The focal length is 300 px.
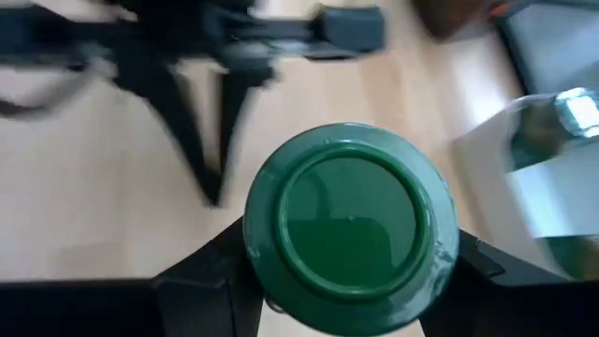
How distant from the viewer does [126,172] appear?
0.238 meters

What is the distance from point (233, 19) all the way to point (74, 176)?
185 millimetres

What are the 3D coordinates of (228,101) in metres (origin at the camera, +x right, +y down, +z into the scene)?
(-0.033, -0.031, 0.141)

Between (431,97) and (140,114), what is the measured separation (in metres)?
0.308

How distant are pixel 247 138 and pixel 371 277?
227mm

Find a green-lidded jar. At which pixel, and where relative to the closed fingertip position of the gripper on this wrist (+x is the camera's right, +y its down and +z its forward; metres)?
(349, 225), offset (0.000, -0.006, -0.045)

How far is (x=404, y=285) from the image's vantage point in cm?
6.2

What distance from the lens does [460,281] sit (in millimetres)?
66

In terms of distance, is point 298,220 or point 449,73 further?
point 449,73

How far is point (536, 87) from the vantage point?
1.333ft

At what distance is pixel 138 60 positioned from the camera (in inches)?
4.86

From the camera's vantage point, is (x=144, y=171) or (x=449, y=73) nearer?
(x=144, y=171)

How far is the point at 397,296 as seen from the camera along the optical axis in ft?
0.203

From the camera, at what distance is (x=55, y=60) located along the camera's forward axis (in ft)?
0.413

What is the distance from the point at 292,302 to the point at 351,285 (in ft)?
0.043

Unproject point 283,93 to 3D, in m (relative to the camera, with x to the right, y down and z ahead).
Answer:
(-0.016, -0.074, 0.300)

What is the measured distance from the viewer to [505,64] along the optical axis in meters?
0.412

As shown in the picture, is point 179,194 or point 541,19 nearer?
point 179,194
